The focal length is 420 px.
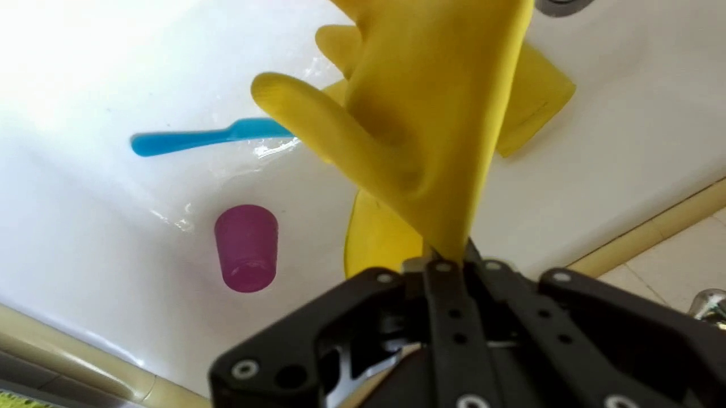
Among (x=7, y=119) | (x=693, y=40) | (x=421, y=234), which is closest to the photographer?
(x=421, y=234)

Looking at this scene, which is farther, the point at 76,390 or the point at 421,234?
the point at 76,390

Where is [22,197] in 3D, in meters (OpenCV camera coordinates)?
(-0.286, -0.007, 0.347)

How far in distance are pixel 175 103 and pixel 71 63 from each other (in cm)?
8.6

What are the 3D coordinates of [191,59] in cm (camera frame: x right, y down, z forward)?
(-16.2, -13.5, 38.5)

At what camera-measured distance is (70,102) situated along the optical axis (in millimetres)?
376

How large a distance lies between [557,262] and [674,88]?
28.7 cm

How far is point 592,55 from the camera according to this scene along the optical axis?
0.51m

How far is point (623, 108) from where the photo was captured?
564 mm

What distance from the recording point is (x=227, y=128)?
0.43 meters

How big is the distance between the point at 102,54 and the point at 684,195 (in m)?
0.62

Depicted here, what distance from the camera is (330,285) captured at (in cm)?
60.2

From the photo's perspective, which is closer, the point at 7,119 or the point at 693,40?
the point at 7,119

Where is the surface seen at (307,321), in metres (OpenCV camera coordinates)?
(-0.014, 0.028, 0.101)

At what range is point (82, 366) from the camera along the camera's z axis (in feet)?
1.15

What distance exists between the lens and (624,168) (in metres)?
0.59

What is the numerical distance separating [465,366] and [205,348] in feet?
1.51

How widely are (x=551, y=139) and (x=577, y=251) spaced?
0.506 ft

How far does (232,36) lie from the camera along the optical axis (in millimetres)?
383

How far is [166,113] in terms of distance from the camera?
408 mm

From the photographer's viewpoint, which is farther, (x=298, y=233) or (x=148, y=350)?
(x=298, y=233)

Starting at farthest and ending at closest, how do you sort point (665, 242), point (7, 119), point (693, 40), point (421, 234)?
point (693, 40)
point (665, 242)
point (7, 119)
point (421, 234)

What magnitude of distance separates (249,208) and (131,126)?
150mm
